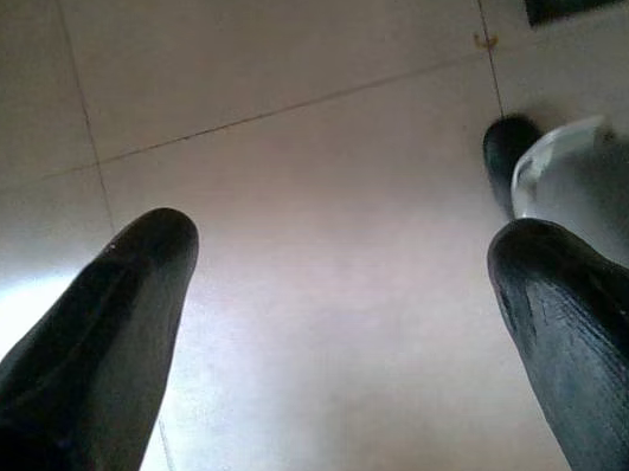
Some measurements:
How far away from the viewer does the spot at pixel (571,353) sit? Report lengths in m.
0.073
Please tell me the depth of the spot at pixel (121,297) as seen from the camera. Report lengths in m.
0.068
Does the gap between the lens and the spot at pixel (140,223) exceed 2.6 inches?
yes
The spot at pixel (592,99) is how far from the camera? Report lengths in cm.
55.1
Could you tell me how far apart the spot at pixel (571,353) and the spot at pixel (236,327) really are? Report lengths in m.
0.648
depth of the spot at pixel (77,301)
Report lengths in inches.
2.6
